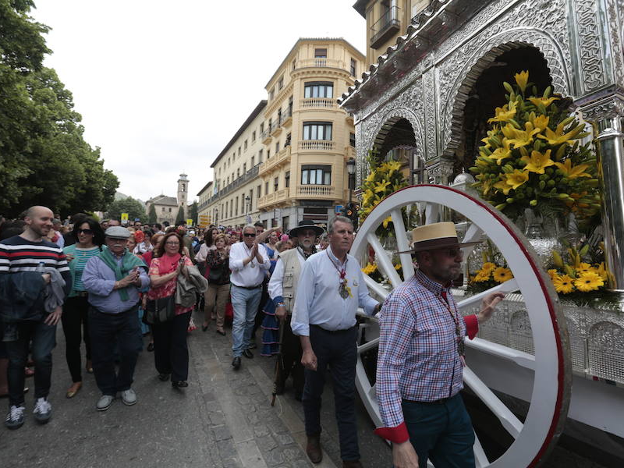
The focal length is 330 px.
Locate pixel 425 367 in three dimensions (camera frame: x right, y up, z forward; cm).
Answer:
(54, -64, 158)

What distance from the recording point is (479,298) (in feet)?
6.91

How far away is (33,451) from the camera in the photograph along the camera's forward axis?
261 cm

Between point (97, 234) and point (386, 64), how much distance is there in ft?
12.7

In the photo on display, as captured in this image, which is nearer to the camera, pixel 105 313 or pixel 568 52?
pixel 568 52

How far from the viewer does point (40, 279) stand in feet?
9.90

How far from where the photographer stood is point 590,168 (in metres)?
2.31

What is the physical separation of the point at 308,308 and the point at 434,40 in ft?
9.94

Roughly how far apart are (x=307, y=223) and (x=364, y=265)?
34.3 inches

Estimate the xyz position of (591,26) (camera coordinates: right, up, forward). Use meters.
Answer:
(1.81, 1.35, 2.13)

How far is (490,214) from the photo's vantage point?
175cm

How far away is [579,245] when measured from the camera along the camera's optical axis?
93.7 inches

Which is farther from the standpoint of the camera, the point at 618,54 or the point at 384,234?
the point at 384,234

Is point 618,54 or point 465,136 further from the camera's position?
point 465,136

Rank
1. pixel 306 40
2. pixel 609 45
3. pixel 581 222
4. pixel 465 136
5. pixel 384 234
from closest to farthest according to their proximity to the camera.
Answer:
pixel 609 45
pixel 581 222
pixel 384 234
pixel 465 136
pixel 306 40

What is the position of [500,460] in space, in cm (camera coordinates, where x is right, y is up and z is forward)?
(99, -119, 173)

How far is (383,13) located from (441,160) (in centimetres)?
1211

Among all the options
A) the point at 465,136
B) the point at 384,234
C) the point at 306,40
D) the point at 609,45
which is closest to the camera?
the point at 609,45

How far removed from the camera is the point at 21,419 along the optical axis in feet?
9.71

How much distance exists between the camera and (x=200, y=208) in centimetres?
6084

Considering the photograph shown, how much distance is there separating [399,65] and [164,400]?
4.47m

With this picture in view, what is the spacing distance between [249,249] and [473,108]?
397 cm

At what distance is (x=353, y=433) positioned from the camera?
2347 millimetres
